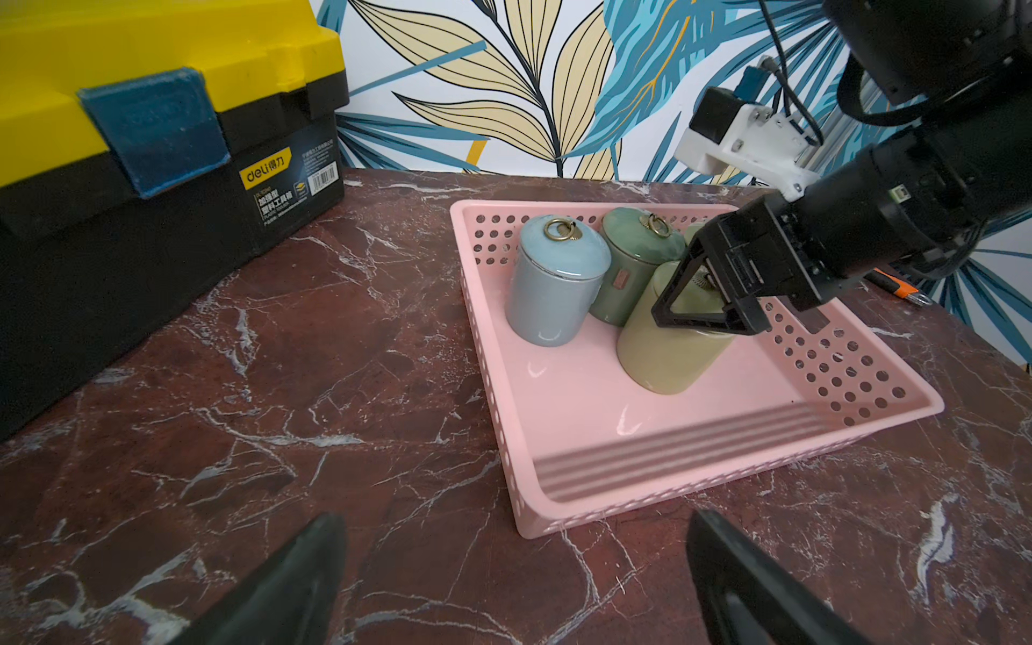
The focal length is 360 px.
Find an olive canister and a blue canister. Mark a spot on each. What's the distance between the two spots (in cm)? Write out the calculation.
Olive canister: at (664, 351), depth ≈ 30.2 cm
Blue canister: at (552, 291), depth ≈ 29.3 cm
Difference across the image ≈ 10.5 cm
Depth difference = 30.2 - 29.3 = 0.9 cm
Straight-line distance = sqrt(difference across the image^2 + depth difference^2) = sqrt(10.5^2 + 0.9^2) = 10.5 cm
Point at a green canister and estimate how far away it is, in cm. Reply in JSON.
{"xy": [631, 263], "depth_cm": 32.4}
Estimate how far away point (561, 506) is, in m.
0.174
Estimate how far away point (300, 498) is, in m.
0.229
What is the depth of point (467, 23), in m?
0.437
